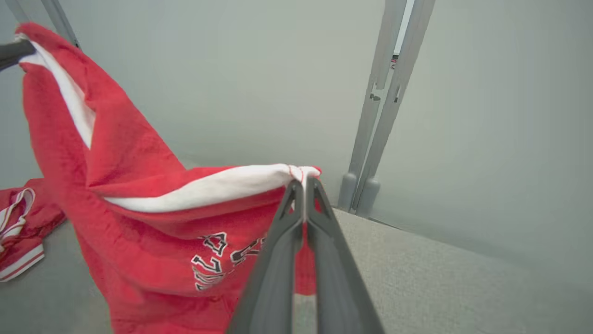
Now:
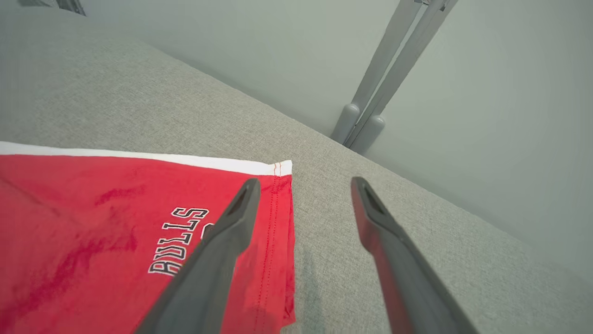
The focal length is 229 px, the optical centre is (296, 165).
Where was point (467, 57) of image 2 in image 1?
[425, 127]
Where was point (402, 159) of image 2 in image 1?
[405, 211]
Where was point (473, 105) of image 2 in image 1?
[444, 159]
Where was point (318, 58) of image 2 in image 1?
[315, 145]
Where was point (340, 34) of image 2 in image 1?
[327, 127]
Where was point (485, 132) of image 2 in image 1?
[463, 177]
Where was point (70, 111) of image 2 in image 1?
hidden
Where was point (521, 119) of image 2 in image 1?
[487, 163]
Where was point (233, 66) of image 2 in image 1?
[249, 160]
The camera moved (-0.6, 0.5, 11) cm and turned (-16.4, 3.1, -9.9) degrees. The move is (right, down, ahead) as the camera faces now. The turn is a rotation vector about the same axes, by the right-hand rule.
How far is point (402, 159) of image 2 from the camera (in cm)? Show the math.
In image 1: (405, 211)
Lens distortion: small
With the camera's turn undone = (405, 211) rotated by (16.4, -3.1, 9.9) degrees = (384, 161)
Disparity in x = 384 - 402 = -18 px
Pixels from centre = 384 - 296 = 88 px
Depth = (focal length * move right - pixels from centre * move ahead) / disparity = (229 * (-0.6) - 88 * 11) / (-18) = (-137.4 - 968) / (-18) = -1105.4 / (-18) = 61.4 cm
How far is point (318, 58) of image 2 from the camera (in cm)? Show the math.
In image 1: (315, 145)
Lens distortion: small
With the camera's turn undone = (315, 145) rotated by (16.4, -3.1, 9.9) degrees = (313, 79)
Disparity in y = 79 - 58 = 21 px
Pixels from centre = 79 - 165 = -86 px
Depth = (focal length * move down - pixels from centre * move ahead) / disparity = (229 * 0.5 - (-86) * 11) / 21 = (114.5 - (-946)) / 21 = 1060.5 / 21 = 50.5 cm
